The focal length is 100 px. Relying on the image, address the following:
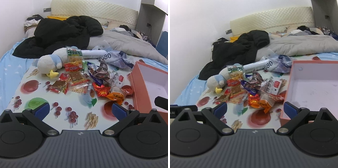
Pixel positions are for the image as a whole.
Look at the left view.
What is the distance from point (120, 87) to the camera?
0.481 meters

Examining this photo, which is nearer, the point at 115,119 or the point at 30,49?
the point at 115,119

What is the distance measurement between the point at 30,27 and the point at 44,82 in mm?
1594

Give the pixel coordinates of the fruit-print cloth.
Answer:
[40,103]

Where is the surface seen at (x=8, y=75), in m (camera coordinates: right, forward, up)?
(-0.476, 0.467, 0.051)

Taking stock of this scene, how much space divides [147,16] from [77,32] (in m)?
1.989

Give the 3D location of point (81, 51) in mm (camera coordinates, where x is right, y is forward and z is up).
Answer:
(-12, 564, 195)

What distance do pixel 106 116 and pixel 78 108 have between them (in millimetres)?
115

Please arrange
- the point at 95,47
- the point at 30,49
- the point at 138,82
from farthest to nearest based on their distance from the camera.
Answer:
the point at 95,47 → the point at 30,49 → the point at 138,82

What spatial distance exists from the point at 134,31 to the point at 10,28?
2.162 m

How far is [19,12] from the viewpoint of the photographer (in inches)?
41.59

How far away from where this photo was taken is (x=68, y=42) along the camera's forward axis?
66.5 cm

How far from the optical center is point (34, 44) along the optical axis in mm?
639

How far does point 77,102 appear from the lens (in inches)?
15.81

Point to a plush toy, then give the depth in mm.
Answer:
(50, 61), 438 mm

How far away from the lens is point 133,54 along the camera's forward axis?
0.789 meters

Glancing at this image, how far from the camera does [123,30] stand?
3.856ft

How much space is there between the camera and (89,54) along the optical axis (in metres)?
0.633

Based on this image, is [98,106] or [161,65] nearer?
[98,106]
